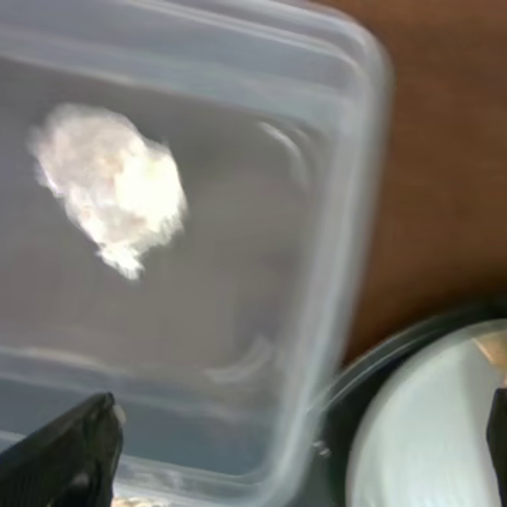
1. Looking at the image, is the plate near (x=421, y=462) situated on the gripper's left or right? Reply in plain English.
With the gripper as reference, the plate sits to the right.
2. In the direction the gripper is pointing, how far off is the plate? Reply in plain English.
Looking down the gripper's axis, the fingertips are behind the plate by 11.5 cm.
3. Is the plate higher or lower than the gripper's aim point in the wrist camera, and by what distance? Reply in plain English.
To line the gripper up with the plate in its own frame, it must move 15.5 cm down.
